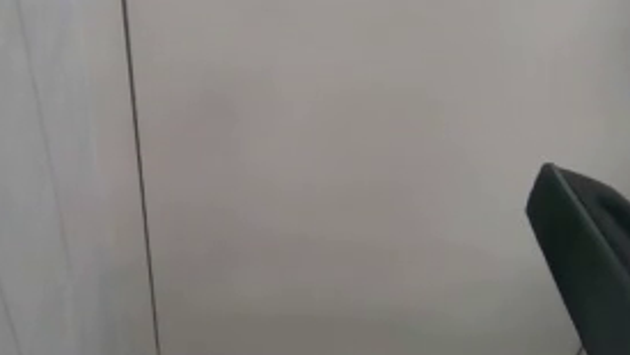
What's the 3D distance the surface at column 44, row 218 to the surface at column 209, row 72? [metres] A rough figure will do. Use a full sentence. The real-world distance between the surface at column 44, row 218 and the surface at column 209, row 72 is approximately 0.16 m.
Which of the surface at column 44, row 218 and the surface at column 225, row 269 is at the greater distance from the camera? Use a full sentence. In this photo, of the surface at column 44, row 218 and the surface at column 225, row 269, the more distant one is the surface at column 225, row 269.
Q: distance between the surface at column 225, row 269 and the surface at column 140, row 344? [metres] A rough figure will do. Use a full sentence. The direct distance between the surface at column 225, row 269 and the surface at column 140, row 344 works out to 0.14 m.
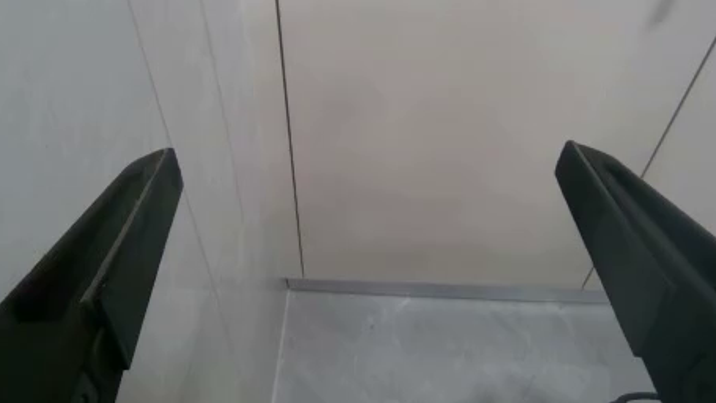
What's the 3D distance the surface at column 32, row 153 to the surface at column 219, row 304? [metres] A rough figure will do. Use a full sentence. The real-world distance between the surface at column 32, row 153 and the surface at column 219, row 304 is approximately 0.27 m.
Which of the surface at column 32, row 153 and the surface at column 537, row 388 is at the greater distance from the camera? Use a full sentence. In this photo, of the surface at column 32, row 153 and the surface at column 537, row 388, the more distant one is the surface at column 537, row 388.
Q: distance between the surface at column 315, row 129 and the surface at column 502, row 254? [metres] A rough figure will do. Use a full sentence. The direct distance between the surface at column 315, row 129 and the surface at column 502, row 254 works out to 0.32 m.
